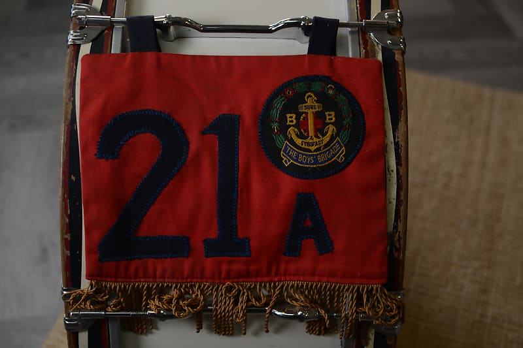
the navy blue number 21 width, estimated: 12 cm.
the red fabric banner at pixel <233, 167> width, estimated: 26 cm.
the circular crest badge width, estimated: 9 cm.
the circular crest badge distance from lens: 68 cm.
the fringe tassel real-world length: 29 cm.
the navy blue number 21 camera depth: 67 cm.
